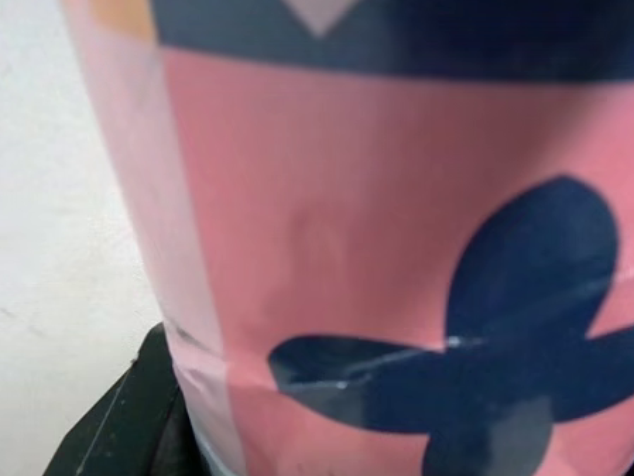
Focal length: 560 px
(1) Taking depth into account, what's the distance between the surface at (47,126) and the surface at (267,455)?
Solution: 12.3 centimeters
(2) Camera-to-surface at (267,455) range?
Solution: 5.5 centimeters
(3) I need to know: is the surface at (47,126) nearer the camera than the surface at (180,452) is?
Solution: No
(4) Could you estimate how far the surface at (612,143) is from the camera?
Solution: 4.0 centimeters
